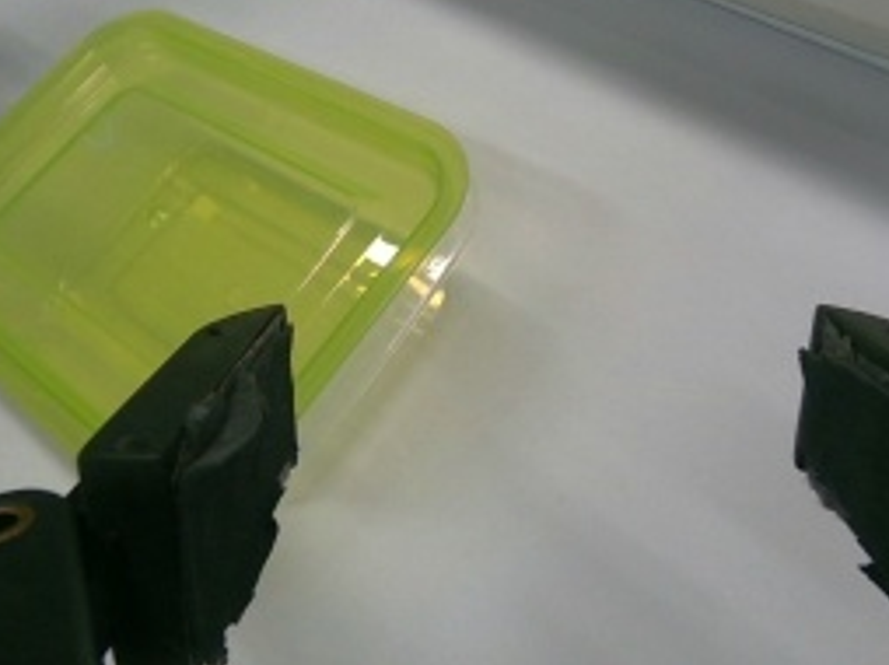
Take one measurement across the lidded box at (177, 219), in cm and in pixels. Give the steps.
Real size ~ 13.6 cm
Opposite edges: (34, 87), (363, 391)
Size in pixels = sqrt((363 - 34)**2 + (391 - 87)**2) = 448 px
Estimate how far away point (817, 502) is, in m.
0.176
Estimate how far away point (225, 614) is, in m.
0.076
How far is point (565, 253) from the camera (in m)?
0.222
